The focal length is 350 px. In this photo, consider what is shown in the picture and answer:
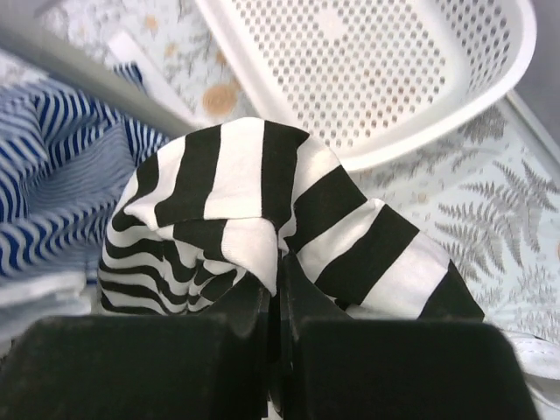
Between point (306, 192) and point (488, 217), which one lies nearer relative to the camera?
point (306, 192)

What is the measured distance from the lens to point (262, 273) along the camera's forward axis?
10.7cm

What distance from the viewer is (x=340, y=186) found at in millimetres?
158

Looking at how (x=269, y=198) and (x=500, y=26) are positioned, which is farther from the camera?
(x=500, y=26)

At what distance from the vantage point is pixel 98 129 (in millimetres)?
366

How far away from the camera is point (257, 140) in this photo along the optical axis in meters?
0.142

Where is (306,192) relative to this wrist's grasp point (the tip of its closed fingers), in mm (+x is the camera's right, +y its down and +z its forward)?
(13, -29, 4)

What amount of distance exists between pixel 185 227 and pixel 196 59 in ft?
1.127

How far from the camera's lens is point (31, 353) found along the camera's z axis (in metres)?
0.032

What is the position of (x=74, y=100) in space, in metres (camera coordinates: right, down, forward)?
(-0.210, -0.116, 0.347)

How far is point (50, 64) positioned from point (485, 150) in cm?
38.1

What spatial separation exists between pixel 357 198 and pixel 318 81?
26.1 cm

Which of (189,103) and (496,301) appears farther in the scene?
(189,103)

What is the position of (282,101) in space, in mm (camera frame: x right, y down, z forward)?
(2, -126, 385)

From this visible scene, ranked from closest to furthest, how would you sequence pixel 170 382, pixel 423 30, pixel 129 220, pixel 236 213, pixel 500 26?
pixel 170 382 < pixel 236 213 < pixel 129 220 < pixel 500 26 < pixel 423 30

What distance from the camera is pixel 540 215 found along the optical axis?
0.344m

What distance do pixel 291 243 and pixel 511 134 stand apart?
32.5 cm

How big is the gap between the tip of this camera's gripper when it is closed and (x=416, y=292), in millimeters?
68

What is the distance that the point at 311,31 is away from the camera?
0.389m

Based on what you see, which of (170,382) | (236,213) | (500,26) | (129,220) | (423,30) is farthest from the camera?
(423,30)

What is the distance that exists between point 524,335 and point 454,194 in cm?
15.3

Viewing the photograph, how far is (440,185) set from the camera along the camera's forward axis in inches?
14.15

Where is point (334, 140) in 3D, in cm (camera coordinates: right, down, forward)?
(5.9, -8.0, 37.2)

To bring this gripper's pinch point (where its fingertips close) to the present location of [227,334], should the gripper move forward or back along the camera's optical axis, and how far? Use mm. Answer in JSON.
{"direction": "back", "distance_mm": 111}

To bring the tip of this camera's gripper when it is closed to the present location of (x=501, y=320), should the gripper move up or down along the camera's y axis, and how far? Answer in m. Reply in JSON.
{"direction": "down", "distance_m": 0.088}

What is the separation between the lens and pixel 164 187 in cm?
14.5
